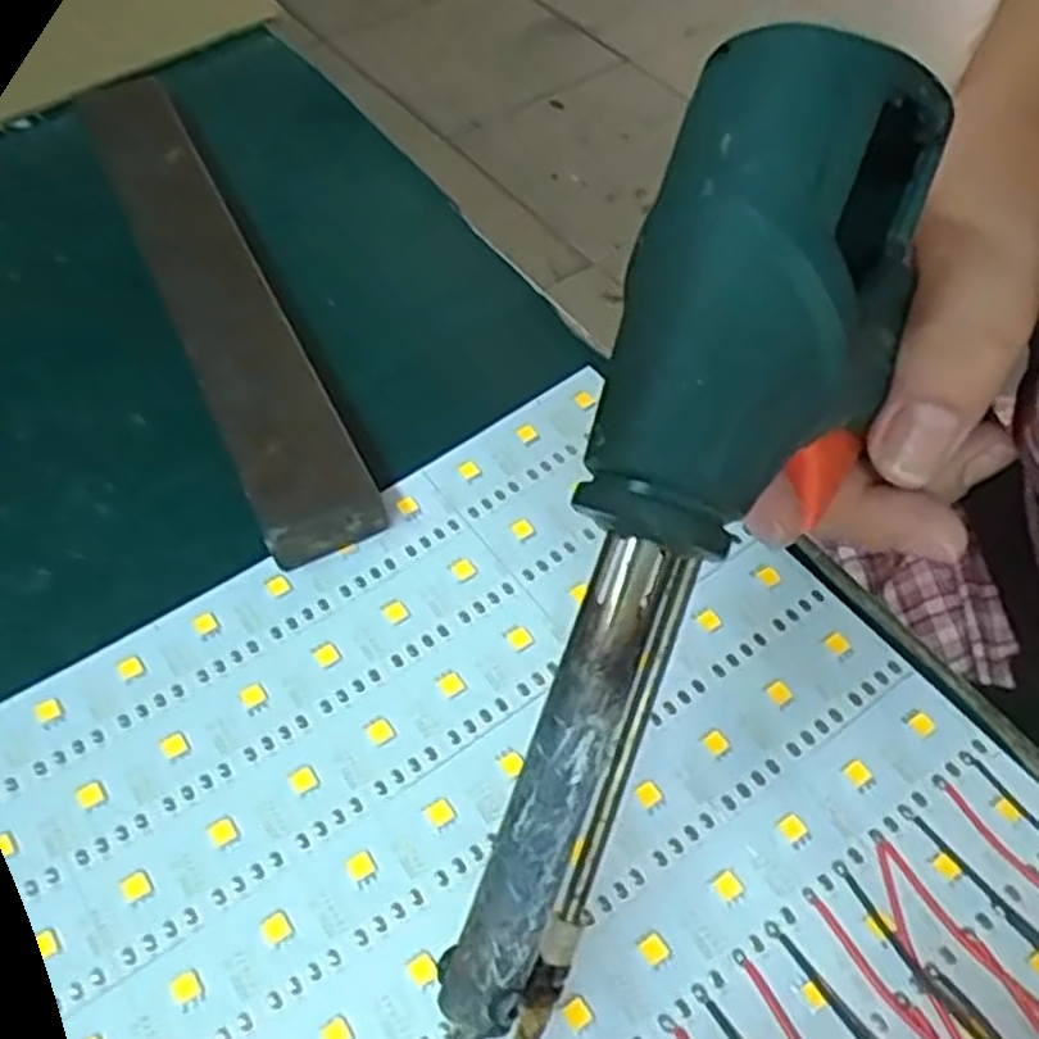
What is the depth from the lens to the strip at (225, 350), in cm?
28.4
